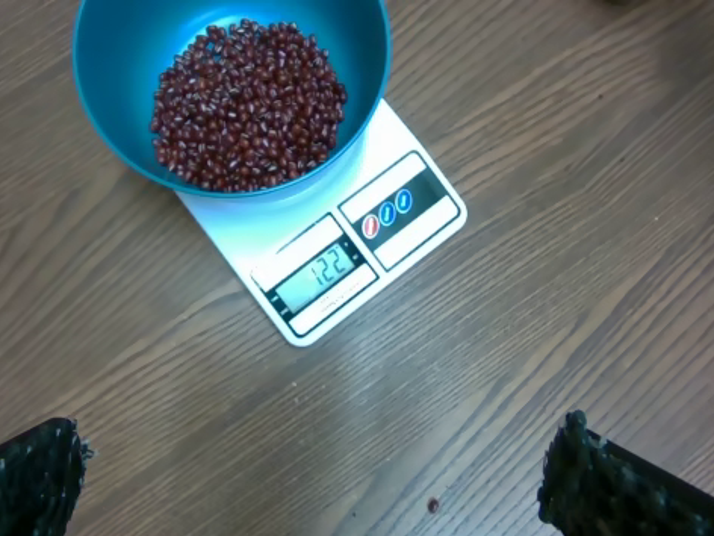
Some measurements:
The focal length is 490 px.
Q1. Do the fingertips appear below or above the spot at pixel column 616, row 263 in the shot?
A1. In the shot, the fingertips are below the spot at pixel column 616, row 263.

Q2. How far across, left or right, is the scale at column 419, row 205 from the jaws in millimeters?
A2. For the scale at column 419, row 205: 66 millimetres to the right.

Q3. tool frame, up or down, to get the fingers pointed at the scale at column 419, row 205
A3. In the tool frame, the vertical direction toward the scale at column 419, row 205 is down.

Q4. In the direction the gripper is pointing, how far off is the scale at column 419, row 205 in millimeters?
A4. 252 millimetres ahead.

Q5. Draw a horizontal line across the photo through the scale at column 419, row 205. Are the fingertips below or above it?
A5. In the photo, the fingertips are below the scale at column 419, row 205.

